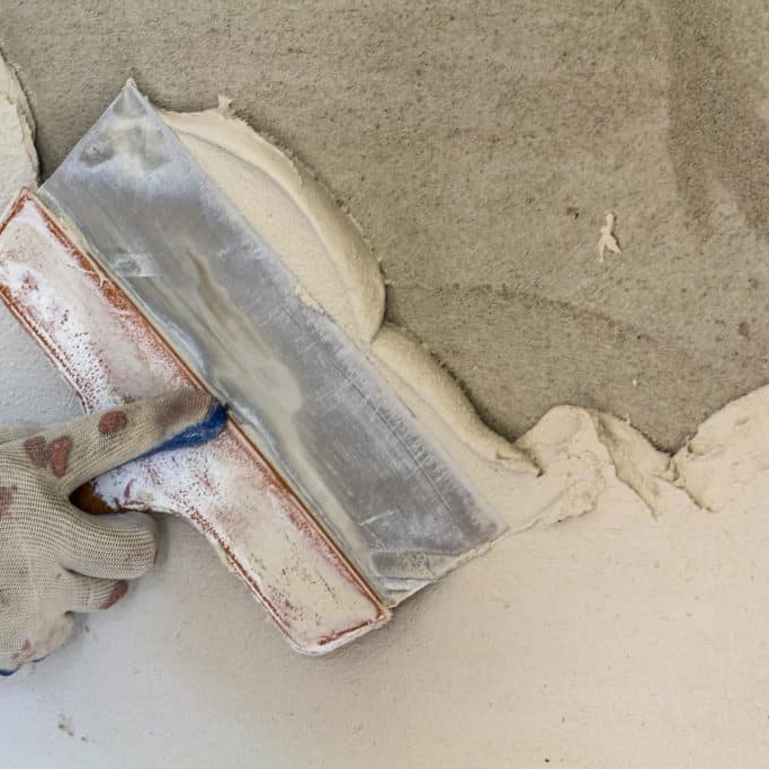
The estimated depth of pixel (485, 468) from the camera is 53.2 centimeters.
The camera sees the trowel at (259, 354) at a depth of 56.0 centimeters.
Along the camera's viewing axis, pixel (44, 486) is 57.0 centimeters out.
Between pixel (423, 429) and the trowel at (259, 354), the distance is 8.6 centimeters.
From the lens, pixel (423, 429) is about 53.8 centimeters away.
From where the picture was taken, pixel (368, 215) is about 54.2 centimeters away.
